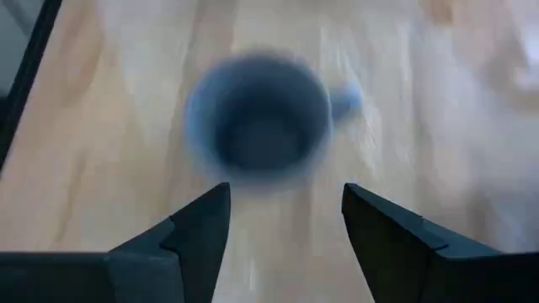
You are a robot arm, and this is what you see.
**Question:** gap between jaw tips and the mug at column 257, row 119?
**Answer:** The mug at column 257, row 119 is 14.4 cm away.

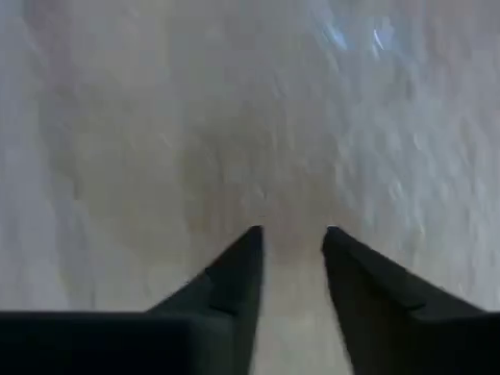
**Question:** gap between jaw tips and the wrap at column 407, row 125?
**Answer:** The wrap at column 407, row 125 is 5.0 cm away.

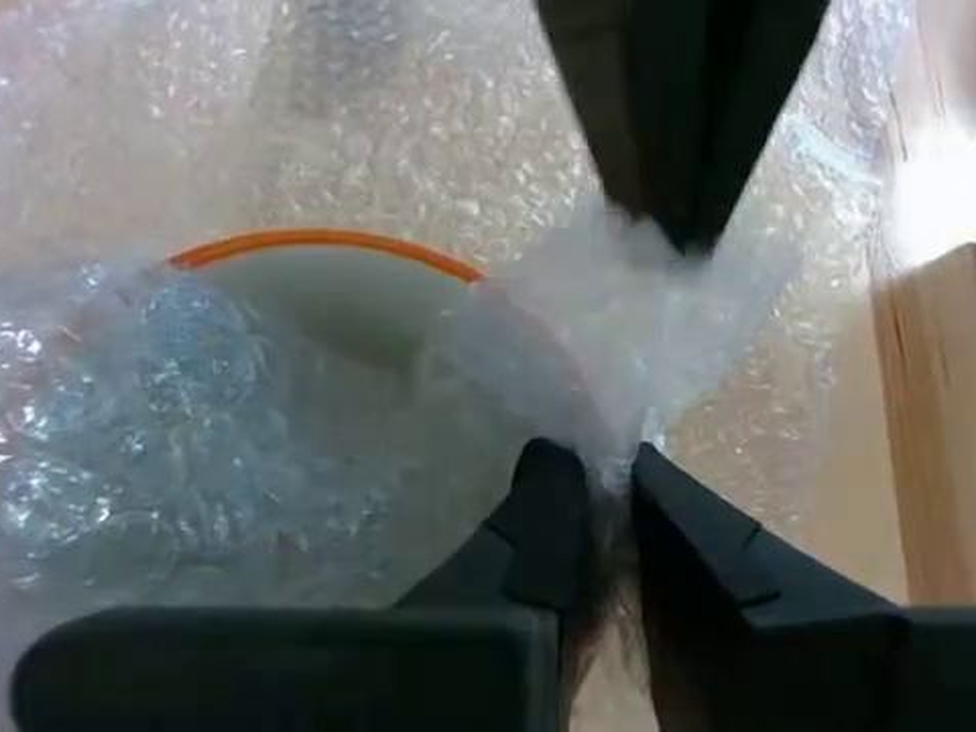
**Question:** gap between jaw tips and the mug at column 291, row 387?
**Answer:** The mug at column 291, row 387 is 8.2 cm away.

